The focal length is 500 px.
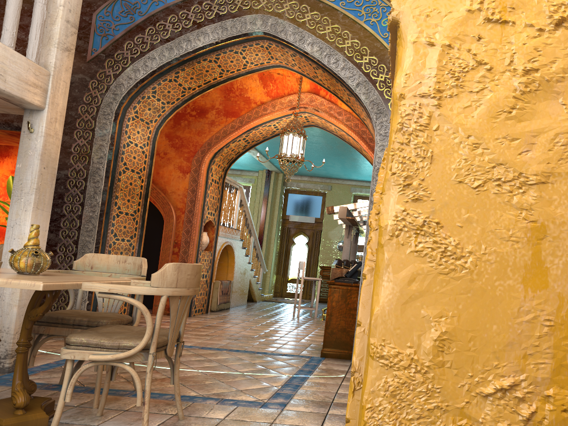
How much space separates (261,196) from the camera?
17992 millimetres

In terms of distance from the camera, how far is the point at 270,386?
16.4 ft

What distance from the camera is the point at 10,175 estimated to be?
38.1 feet

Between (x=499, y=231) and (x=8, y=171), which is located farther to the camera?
(x=8, y=171)

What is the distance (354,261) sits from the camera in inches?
452

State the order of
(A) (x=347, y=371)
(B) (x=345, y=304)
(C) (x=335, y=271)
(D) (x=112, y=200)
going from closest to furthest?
(A) (x=347, y=371), (B) (x=345, y=304), (D) (x=112, y=200), (C) (x=335, y=271)

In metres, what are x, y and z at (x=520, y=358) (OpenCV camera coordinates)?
(0.45, 0.28, 0.86)

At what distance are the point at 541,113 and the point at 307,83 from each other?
378 inches

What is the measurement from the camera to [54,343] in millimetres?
6866

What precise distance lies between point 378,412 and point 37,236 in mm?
3389

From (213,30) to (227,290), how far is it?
21.8 ft

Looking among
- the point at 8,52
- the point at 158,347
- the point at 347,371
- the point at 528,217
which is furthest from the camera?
the point at 347,371

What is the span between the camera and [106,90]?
775 cm

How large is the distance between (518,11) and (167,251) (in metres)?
10.2

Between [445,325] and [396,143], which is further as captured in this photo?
[396,143]

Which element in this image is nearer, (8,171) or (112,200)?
(112,200)

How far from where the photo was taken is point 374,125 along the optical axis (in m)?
6.77

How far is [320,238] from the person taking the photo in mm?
18100

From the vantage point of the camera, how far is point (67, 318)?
426 centimetres

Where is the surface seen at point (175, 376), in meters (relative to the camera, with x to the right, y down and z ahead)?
(-0.75, 1.21, 3.84)

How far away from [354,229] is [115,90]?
764 cm

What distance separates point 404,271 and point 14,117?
8147 mm

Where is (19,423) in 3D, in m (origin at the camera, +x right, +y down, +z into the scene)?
(-1.58, 1.32, 3.47)
